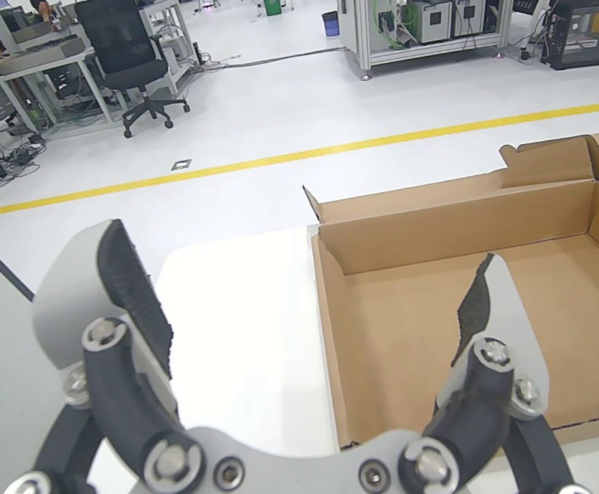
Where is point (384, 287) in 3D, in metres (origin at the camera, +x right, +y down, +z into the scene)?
(0.094, 0.045, 0.380)

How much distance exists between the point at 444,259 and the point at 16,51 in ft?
14.347

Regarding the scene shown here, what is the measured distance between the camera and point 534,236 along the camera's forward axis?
15.07 inches

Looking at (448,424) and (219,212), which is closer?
(448,424)

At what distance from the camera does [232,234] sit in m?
1.655

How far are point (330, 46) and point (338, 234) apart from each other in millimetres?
4014

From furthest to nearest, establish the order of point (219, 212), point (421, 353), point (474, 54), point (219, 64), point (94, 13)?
1. point (219, 64)
2. point (474, 54)
3. point (94, 13)
4. point (219, 212)
5. point (421, 353)

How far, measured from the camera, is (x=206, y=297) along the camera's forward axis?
427 millimetres

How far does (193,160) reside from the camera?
2.306 meters

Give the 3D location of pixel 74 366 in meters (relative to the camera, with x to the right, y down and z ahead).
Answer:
(-0.056, 0.030, 0.084)

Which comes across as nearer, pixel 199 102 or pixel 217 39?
pixel 199 102

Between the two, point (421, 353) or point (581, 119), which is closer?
point (421, 353)

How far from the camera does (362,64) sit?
2.806 metres

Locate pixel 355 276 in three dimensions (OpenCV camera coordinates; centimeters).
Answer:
(6.5, 3.4, 39.8)

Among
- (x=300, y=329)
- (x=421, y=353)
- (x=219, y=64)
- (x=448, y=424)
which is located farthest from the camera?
(x=219, y=64)

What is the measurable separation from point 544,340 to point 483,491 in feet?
0.470

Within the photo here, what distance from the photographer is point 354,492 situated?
0.057 meters

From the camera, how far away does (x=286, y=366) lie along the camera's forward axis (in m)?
0.347

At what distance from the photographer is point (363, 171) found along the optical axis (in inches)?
73.66

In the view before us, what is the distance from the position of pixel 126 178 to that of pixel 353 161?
1.518 metres

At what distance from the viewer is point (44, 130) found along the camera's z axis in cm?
335.4

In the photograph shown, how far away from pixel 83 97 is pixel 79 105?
101mm

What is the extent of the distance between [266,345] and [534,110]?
2.428 m
